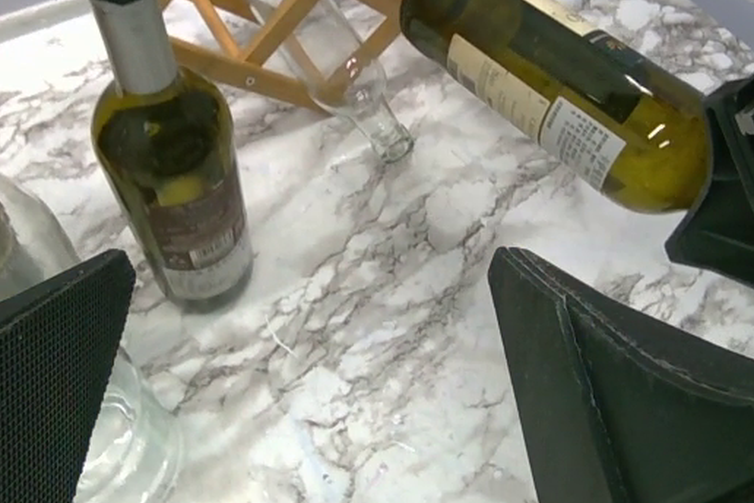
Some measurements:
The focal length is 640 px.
**Question:** With respect to the picture, does the bottle at (x=583, y=94) head down or up to reach the marble at (x=333, y=386)?
**Answer:** down

**Question:** Should the bottle at (x=583, y=94) be moved right or left so that it lands in the horizontal middle of the photo?
**Answer:** left

**Question:** In the picture, would the marble at (x=333, y=386) be moved right or left to get to the bottle at (x=583, y=94)?
**Answer:** right

